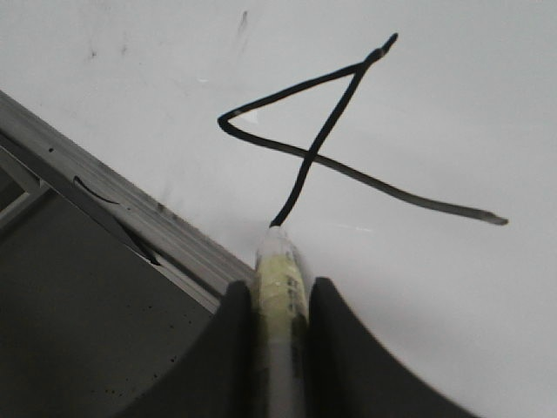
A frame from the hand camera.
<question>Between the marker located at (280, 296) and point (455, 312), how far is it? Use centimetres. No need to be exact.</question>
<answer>8 centimetres</answer>
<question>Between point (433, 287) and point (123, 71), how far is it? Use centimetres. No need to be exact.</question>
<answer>17 centimetres</answer>
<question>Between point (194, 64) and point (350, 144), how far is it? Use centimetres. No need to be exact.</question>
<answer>8 centimetres</answer>
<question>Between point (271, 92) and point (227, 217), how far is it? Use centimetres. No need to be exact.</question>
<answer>6 centimetres</answer>
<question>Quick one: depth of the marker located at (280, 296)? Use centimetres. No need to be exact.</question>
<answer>10 centimetres</answer>
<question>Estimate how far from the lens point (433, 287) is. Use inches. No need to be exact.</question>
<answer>6 inches</answer>
